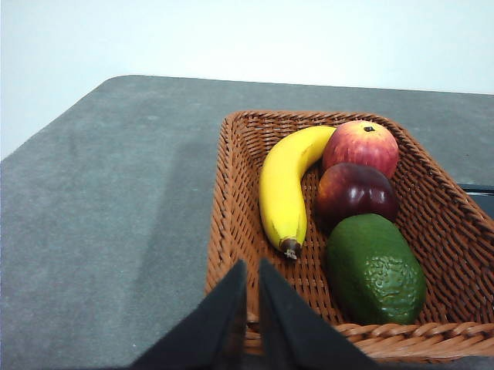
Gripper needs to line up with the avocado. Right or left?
Right.
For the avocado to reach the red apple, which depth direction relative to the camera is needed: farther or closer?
Farther.
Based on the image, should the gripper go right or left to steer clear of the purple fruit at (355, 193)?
Left.
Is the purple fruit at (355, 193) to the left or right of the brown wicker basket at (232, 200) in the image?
Right.
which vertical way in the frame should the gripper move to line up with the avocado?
Down.
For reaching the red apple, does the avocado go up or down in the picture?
Up.
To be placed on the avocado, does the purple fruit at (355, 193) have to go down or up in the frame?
Down.
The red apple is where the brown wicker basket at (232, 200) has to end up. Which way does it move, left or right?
Right.
